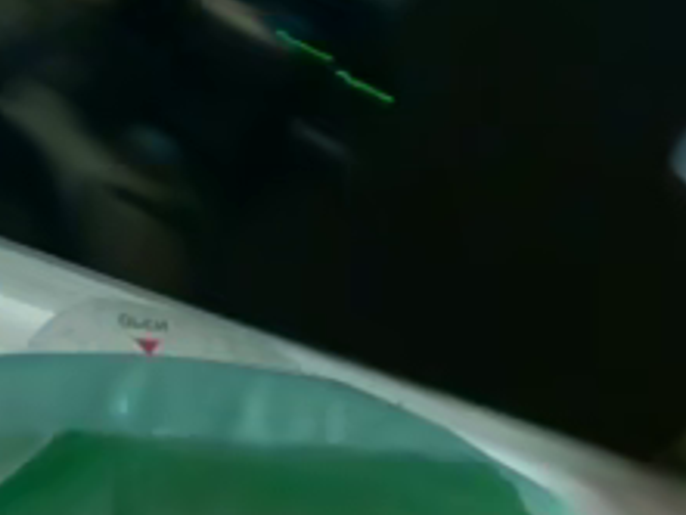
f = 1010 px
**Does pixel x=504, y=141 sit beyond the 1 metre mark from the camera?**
no

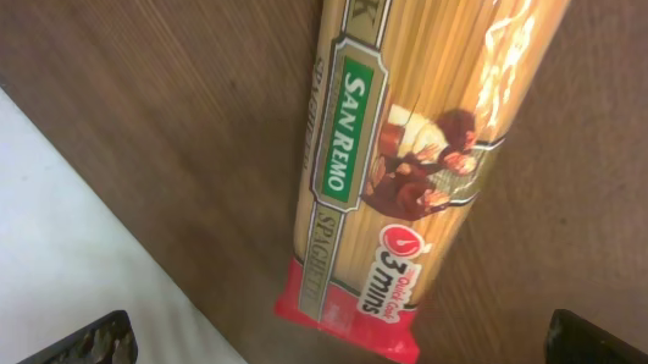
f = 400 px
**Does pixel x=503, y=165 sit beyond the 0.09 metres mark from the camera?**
yes

